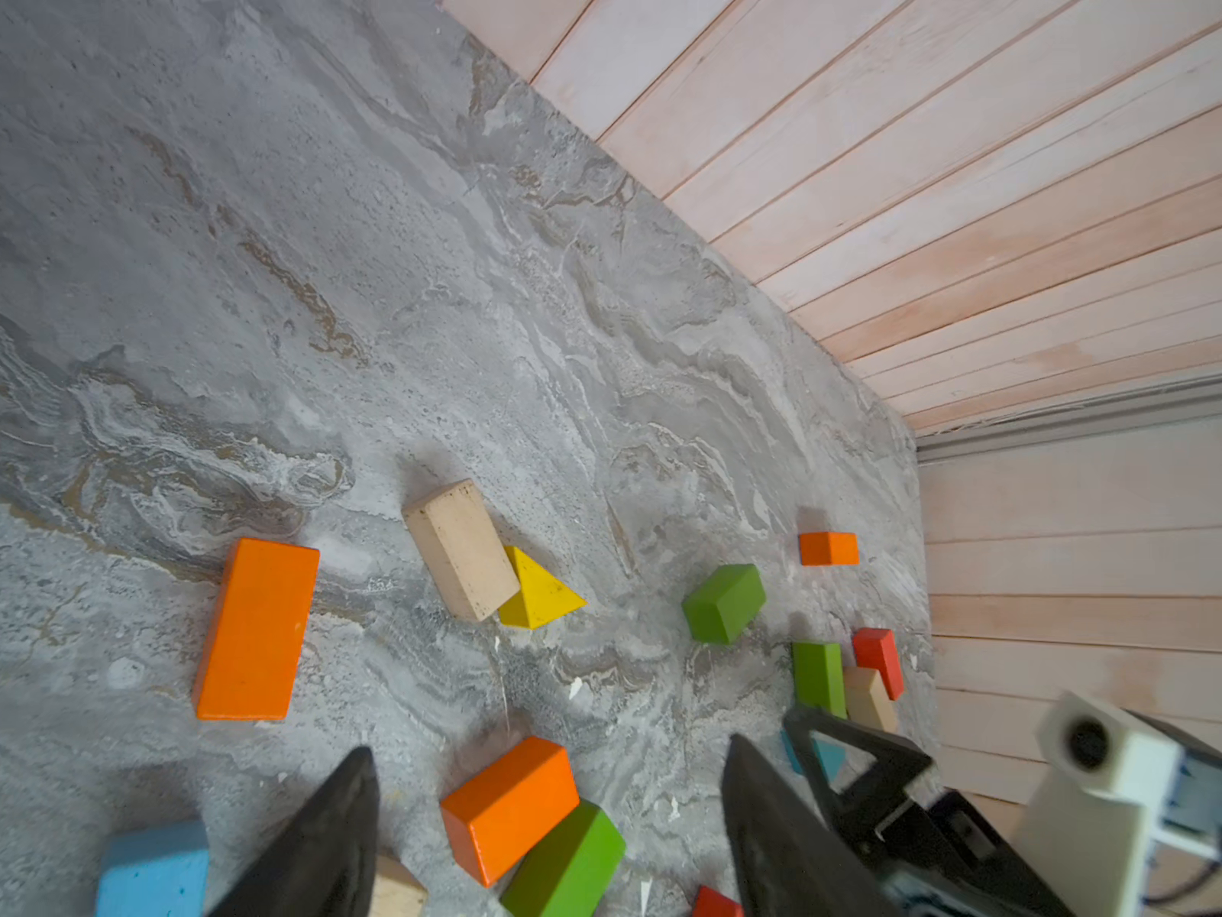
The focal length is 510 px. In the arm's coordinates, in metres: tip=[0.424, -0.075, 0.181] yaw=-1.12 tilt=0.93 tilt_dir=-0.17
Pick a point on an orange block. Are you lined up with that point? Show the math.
Orange block: pixel (255, 638)
Spot straight below the gripper: (315, 673)
Offset right in the image ~ -0.030 m
Offset up in the image ~ 0.017 m
Image right, in the arm's axes = (cos(yaw), sin(yaw)) = (cos(-1.12), sin(-1.12)) = (0.436, -0.900)
Image up, in the arm's axes = (-sin(yaw), cos(yaw)) = (0.900, 0.436)
Move = offset right * image right + offset up * image up = -0.030 * (0.436, -0.900) + 0.017 * (0.900, 0.436) = (0.002, 0.034) m
Goal = tip + move = (0.424, -0.075) + (0.002, 0.034) = (0.426, -0.041) m
Length of the move = sqrt(0.002**2 + 0.034**2) = 0.034 m
Lined up (within 0.02 m)? 0.034 >= 0.02, so no
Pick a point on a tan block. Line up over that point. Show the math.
Tan block: pixel (449, 523)
Spot straight below the gripper: (315, 673)
Offset right in the image ~ 0.044 m
Offset up in the image ~ 0.061 m
Image right, in the arm's axes = (cos(yaw), sin(yaw)) = (cos(-1.12), sin(-1.12)) = (0.436, -0.900)
Image up, in the arm's axes = (-sin(yaw), cos(yaw)) = (0.900, 0.436)
Move = offset right * image right + offset up * image up = 0.044 * (0.436, -0.900) + 0.061 * (0.900, 0.436) = (0.074, -0.013) m
Goal = tip + move = (0.424, -0.075) + (0.074, -0.013) = (0.498, -0.088) m
Length of the move = sqrt(0.074**2 + (-0.013)**2) = 0.075 m
Lined up before moving (within 0.02 m)? 0.075 >= 0.02, so no
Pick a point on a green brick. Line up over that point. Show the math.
Green brick: pixel (728, 600)
Spot straight below the gripper: (315, 673)
Offset right in the image ~ 0.259 m
Offset up in the image ~ 0.029 m
Image right, in the arm's axes = (cos(yaw), sin(yaw)) = (cos(-1.12), sin(-1.12)) = (0.436, -0.900)
Image up, in the arm's axes = (-sin(yaw), cos(yaw)) = (0.900, 0.436)
Move = offset right * image right + offset up * image up = 0.259 * (0.436, -0.900) + 0.029 * (0.900, 0.436) = (0.139, -0.220) m
Goal = tip + move = (0.424, -0.075) + (0.139, -0.220) = (0.563, -0.295) m
Length of the move = sqrt(0.139**2 + (-0.220)**2) = 0.260 m
Lined up before moving (within 0.02 m)? 0.260 >= 0.02, so no
